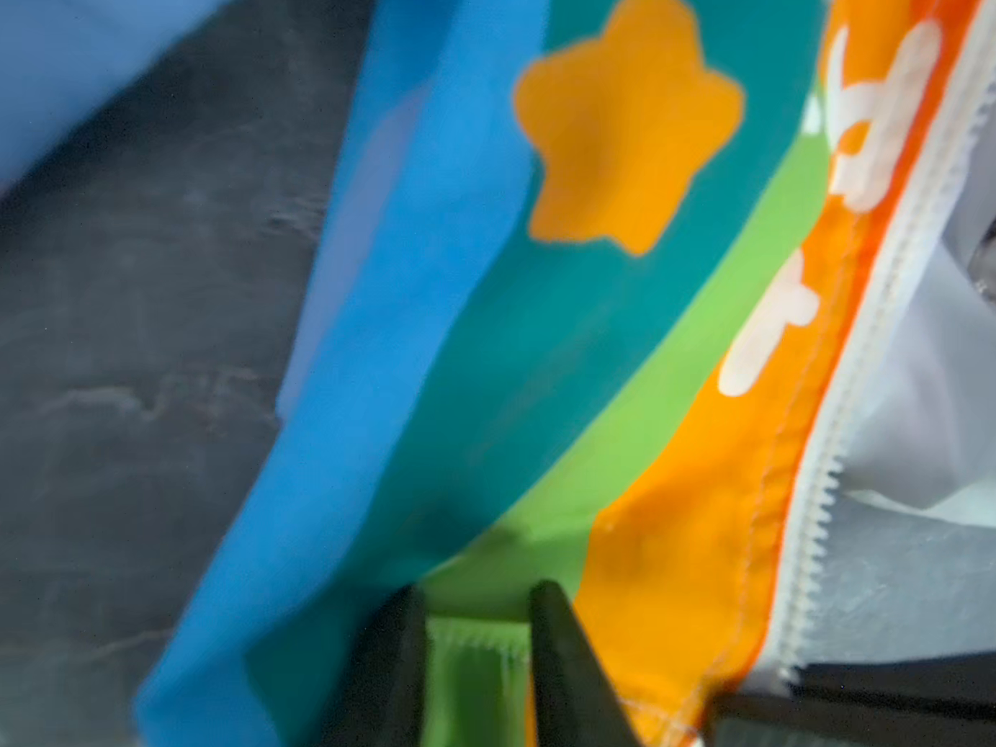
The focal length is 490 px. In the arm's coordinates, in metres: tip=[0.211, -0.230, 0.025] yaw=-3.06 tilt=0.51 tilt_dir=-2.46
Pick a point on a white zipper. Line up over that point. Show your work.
White zipper: at (875, 302)
Going straight down, the gripper lands at: (463, 620)
Gap right in the image ≈ 0.085 m
Gap up in the image ≈ 0.056 m
Image right, in the arm's axes = (cos(yaw), sin(yaw)) = (cos(-3.06), sin(-3.06)) = (-0.997, -0.082)
Image up, in the arm's axes = (-sin(yaw), cos(yaw)) = (0.082, -0.997)
Move = gap right × image right + gap up × image up = 0.085 × (-0.997, -0.082) + 0.056 × (0.082, -0.997) = (-0.080, -0.063) m
Goal = tip + move = (0.211, -0.230) + (-0.080, -0.063) = (0.131, -0.293) m
Distance to move = √((-0.080)² + (-0.063)²) = 0.102 m
Lined up already (within 0.02 m)? 0.102 ≥ 0.02, so no
